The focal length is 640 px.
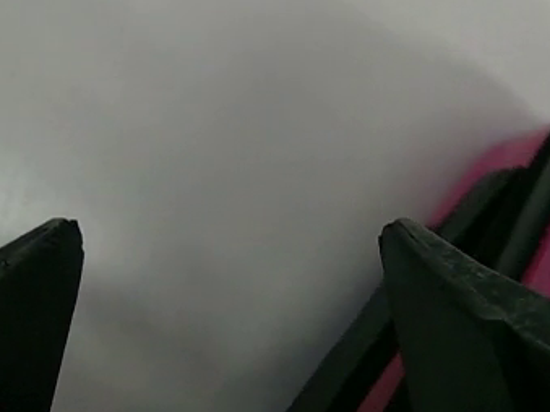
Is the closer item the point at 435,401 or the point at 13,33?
the point at 435,401

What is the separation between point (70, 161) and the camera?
0.855ft

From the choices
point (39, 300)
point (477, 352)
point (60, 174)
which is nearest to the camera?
point (477, 352)

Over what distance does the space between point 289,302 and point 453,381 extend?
0.175 meters

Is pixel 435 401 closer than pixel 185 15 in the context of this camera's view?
Yes

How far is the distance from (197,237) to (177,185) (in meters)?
0.024

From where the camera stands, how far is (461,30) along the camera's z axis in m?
0.345

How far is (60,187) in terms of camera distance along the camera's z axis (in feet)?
0.847

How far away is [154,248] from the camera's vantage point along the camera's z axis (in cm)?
26.5

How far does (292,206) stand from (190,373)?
0.085 metres

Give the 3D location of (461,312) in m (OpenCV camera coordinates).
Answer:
(0.030, 0.017, 0.104)

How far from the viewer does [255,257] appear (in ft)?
0.920

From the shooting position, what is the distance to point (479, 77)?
0.345 meters

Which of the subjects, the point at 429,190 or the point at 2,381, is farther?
the point at 429,190

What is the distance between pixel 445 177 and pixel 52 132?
0.195 metres

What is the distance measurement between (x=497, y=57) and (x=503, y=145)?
0.164 feet

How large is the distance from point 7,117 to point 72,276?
128mm

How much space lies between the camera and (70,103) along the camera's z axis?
10.39 inches

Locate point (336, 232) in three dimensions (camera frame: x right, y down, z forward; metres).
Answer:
(0.029, 0.012, 0.300)

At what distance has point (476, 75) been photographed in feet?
1.129

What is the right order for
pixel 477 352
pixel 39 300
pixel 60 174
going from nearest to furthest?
pixel 477 352 → pixel 39 300 → pixel 60 174

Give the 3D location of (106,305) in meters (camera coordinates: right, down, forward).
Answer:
(-0.067, 0.040, 0.255)

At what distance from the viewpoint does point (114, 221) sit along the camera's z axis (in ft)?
0.859
